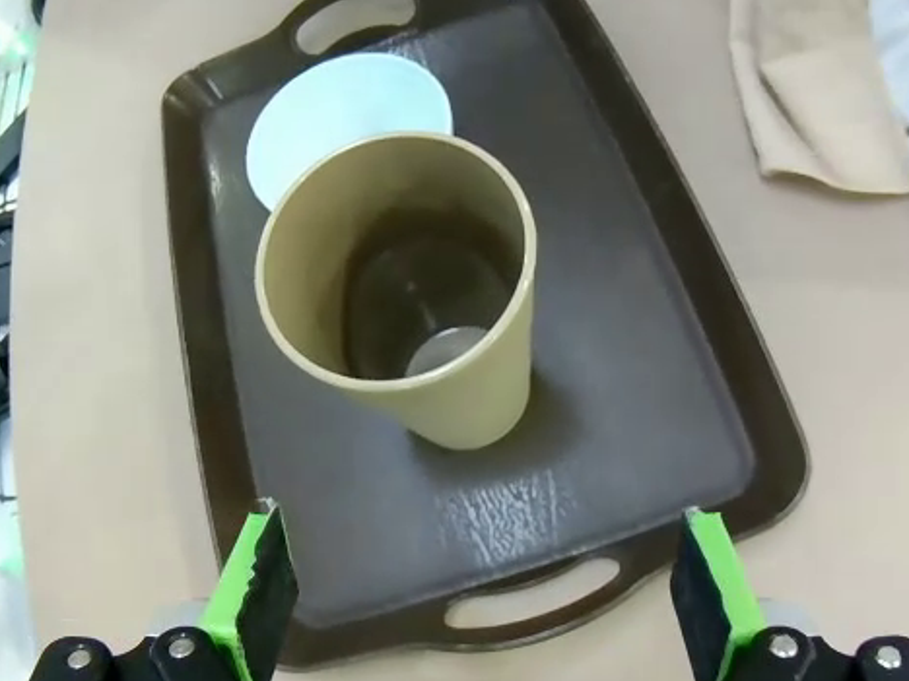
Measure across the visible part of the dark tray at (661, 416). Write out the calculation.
Actual size ~ 29.0 cm
Opposite edges: (197, 433), (687, 188)
Apparent size = sqrt((687 - 197)**2 + (433 - 188)**2) = 548 px
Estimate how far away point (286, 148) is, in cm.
36.3
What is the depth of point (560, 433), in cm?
34.5
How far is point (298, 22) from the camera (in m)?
0.440
